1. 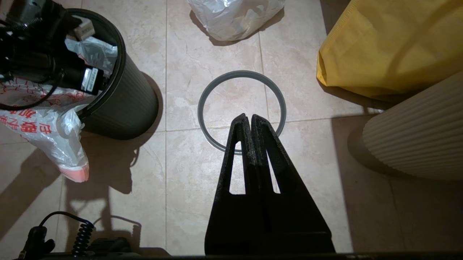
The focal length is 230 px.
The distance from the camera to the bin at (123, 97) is 499 mm.
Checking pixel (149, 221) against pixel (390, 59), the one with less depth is pixel (390, 59).
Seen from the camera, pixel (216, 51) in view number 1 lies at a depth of 734 mm.
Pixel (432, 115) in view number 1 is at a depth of 355 mm.
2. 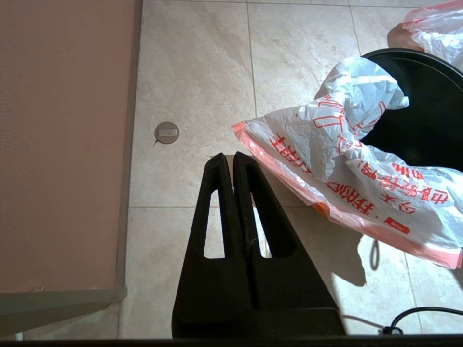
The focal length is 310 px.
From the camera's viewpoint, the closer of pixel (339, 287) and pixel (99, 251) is pixel (99, 251).
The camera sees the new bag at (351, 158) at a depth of 448 mm.
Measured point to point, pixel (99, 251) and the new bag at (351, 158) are 394 mm apart.
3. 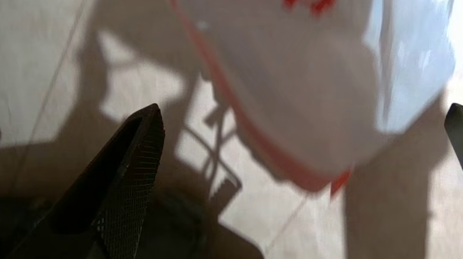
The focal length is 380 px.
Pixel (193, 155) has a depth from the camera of 436 mm.
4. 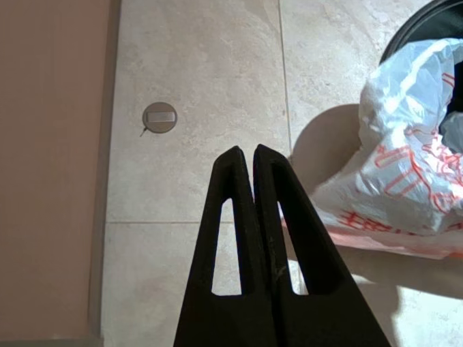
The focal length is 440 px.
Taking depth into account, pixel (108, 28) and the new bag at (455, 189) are 577 mm apart.
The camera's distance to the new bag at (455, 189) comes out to 417 mm.
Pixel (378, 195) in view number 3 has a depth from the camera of 407 mm.
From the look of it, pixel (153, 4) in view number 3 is 388 mm from the camera.
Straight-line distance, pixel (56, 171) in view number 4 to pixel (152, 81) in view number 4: 370 mm.
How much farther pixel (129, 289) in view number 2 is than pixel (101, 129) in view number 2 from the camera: 113 mm.
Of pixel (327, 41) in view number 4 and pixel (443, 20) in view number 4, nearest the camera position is pixel (443, 20) in view number 4.
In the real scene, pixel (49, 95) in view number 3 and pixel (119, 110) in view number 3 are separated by 82 mm, point to point.
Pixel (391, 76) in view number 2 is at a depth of 594 mm.
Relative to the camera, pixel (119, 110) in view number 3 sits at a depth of 436 mm.
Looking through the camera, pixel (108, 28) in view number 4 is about 730 mm away.
